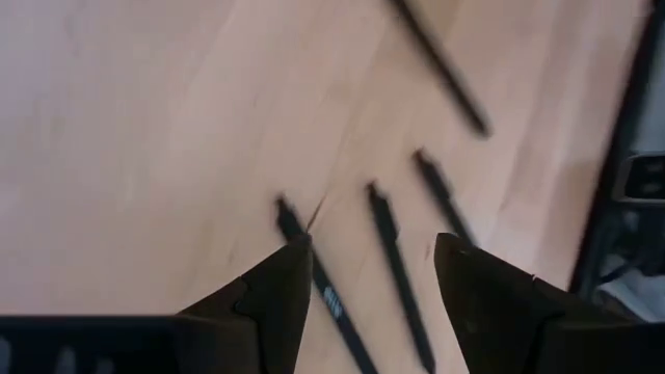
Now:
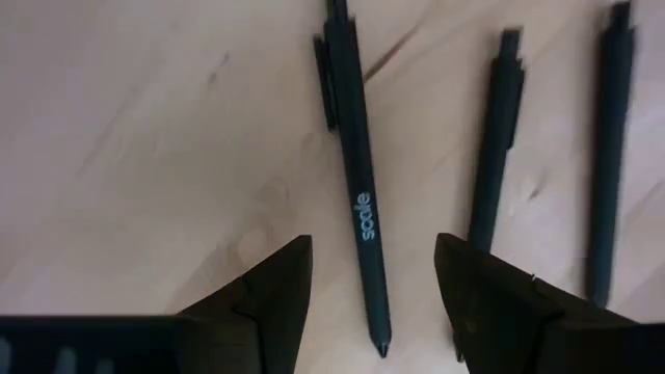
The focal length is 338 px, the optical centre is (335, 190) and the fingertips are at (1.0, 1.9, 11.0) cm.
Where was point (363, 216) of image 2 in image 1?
[329, 304]
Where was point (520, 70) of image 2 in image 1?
[381, 200]
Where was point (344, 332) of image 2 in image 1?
out of view
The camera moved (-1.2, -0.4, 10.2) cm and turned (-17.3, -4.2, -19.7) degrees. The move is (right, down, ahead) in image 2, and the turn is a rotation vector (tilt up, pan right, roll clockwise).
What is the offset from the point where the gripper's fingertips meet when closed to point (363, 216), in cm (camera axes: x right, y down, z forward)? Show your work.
In image 1: (329, 304)
Lens distortion: small
With the camera's turn undone = (329, 304) rotated by (17.3, 4.2, 19.7) degrees = (334, 196)
Shift in x = 334 − 363 = -29 px
Pixels from centre = 334 − 335 = -1 px
Depth = (focal length × move right − pixels from centre × move ahead) / shift = (338 × (-1.2) − (-1) × 10.2) / (-29) = (-405.6 − (-10.2)) / (-29) = -395.4 / (-29) = 13.6 cm
Right of the camera = (x − centre x) × depth / focal length = (363 − 335) × 13.6 / 338 = 1.1 cm
Down from the camera = (y − centre y) × depth / focal length = (216 − 190) × 13.6 / 338 = 1.0 cm
Offset = (right, down, depth) − fingertips = (1.1, 1.0, 13.6) − (1.0, 1.9, 11.0) = (0.1, -0.9, 2.6) cm
Between the fingers? no
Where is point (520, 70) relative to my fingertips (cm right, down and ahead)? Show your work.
In image 1: (381, 200)
Lens distortion: small
With the camera's turn undone = (381, 200) rotated by (17.3, 4.2, 19.7) degrees = (420, 117)
Shift in x = 420 − 520 = -100 px
Pixels from centre = 420 − 335 = 85 px
Depth = (focal length × move right − pixels from centre × move ahead) / shift = (338 × (-1.2) − 85 × 10.2) / (-100) = (-405.6 − 867) / (-100) = -1272.6 / (-100) = 12.7 cm
Right of the camera = (x − centre x) × depth / focal length = (520 − 335) × 12.7 / 338 = 7.0 cm
Down from the camera = (y − centre y) × depth / focal length = (70 − 190) × 12.7 / 338 = -4.5 cm
Offset = (right, down, depth) − fingertips = (7.0, -4.5, 12.7) − (1.0, 1.9, 11.0) = (6.0, -6.4, 1.7) cm
Between the fingers? no
